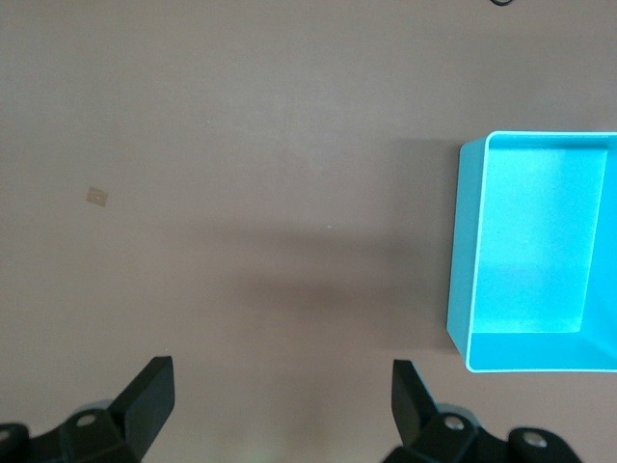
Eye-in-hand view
Using depth, how far is the surface at (438,425) from the surface at (213,318), in centimetres? Reply in plain English. -> Around 53.8 cm.
Estimate the camera's range to the surface at (548,52). Use centimetres. Reply in plain English. -> That's 53.1 cm.
Please tell me the depth of the surface at (43,365) as seen from the camera. Use centimetres. Reply in plain English. -> Roughly 61.2 cm from the viewpoint.
Give me the depth of the surface at (438,425). Use centimetres. Reply in plain English. -> I'd estimate 10.4 cm.
